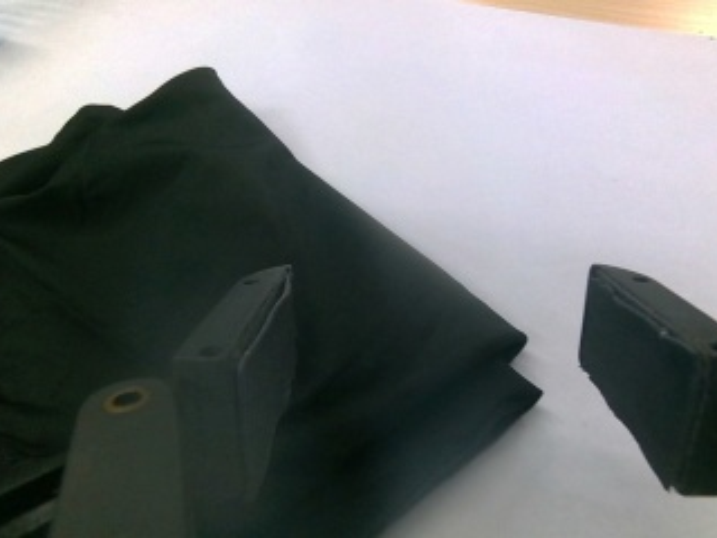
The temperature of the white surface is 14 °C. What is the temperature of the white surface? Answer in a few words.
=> 14 °C
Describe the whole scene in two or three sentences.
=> A dark, folded piece of fabric lies on a white surface, with a bit of light wood visible at the top right corner. Two dark gripper fingers reach into the view from the bottom left and the right.
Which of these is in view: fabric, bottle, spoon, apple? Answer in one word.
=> Fabric
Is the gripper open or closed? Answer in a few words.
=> The gripper is open.
How far does the black cloth located at 146,258 lie from the point of view of this shot (cm)?
=> 18.7 centimeters
Tell me if the spot at pixel 715,261 is nearer to the camera than 7 centimeters. (yes/no)
=> no
